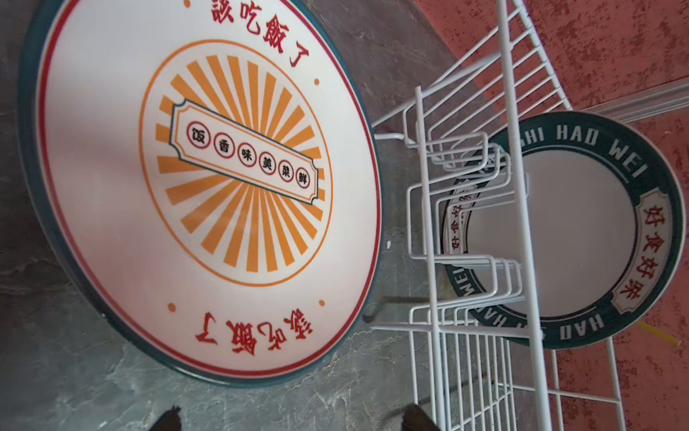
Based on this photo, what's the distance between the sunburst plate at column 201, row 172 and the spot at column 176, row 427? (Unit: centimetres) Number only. 10.5
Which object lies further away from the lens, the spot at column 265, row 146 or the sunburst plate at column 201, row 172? spot at column 265, row 146
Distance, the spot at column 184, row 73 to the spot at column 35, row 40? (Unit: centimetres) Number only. 6.4
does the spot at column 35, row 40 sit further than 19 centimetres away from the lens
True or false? false
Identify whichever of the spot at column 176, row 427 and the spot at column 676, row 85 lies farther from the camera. spot at column 676, row 85
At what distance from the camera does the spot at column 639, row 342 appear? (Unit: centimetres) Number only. 60.2
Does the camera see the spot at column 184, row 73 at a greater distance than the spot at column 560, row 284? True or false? false
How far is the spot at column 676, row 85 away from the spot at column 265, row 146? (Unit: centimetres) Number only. 73.2
